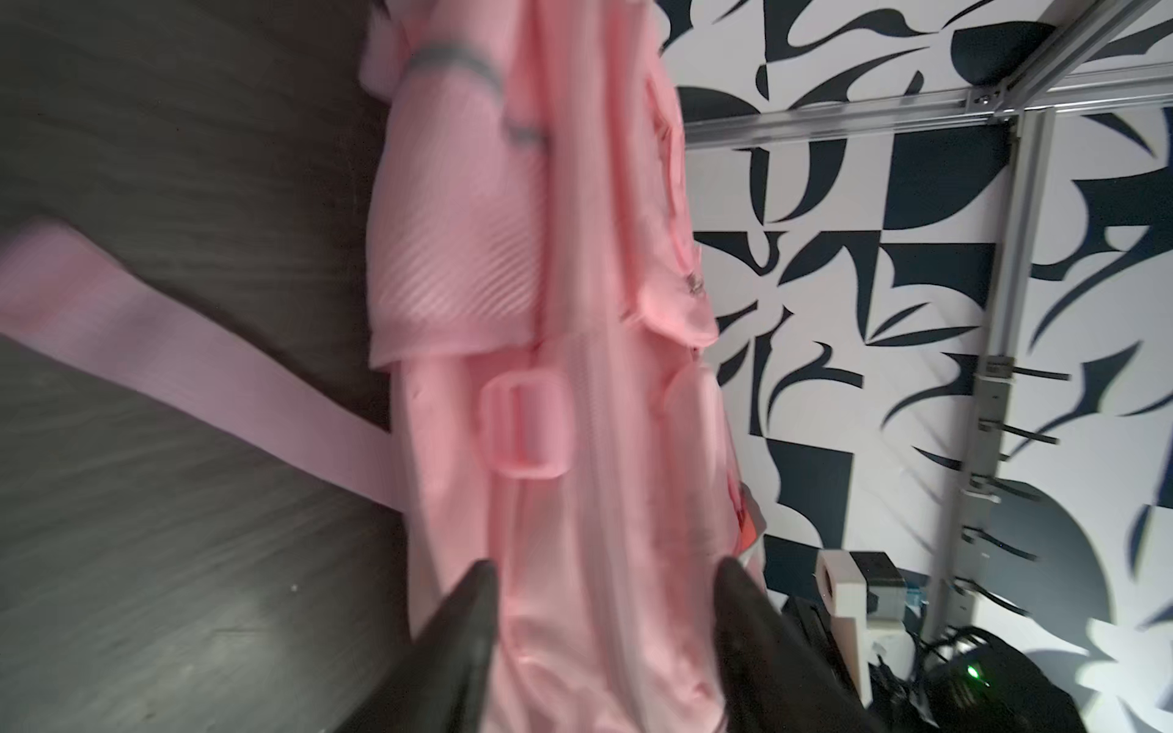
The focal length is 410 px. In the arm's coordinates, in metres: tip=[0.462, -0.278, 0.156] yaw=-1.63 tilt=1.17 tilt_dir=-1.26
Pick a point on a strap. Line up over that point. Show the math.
Strap: at (177, 364)
Going straight down, the gripper lands at: (253, 483)
Error right in the image ≈ -0.017 m
Error up in the image ≈ 0.043 m
Image right, in the arm's axes = (cos(yaw), sin(yaw)) = (cos(-1.63), sin(-1.63)) = (-0.059, -0.998)
Image up, in the arm's axes = (-sin(yaw), cos(yaw)) = (0.998, -0.059)
Move = error right × image right + error up × image up = -0.017 × (-0.059, -0.998) + 0.043 × (0.998, -0.059) = (0.044, 0.014) m
Target = tip + move = (0.462, -0.278) + (0.044, 0.014) = (0.506, -0.264) m
Length of the move = √(0.044² + 0.014²) = 0.046 m
Lined up before moving (within 0.02 m)? 0.046 ≥ 0.02, so no
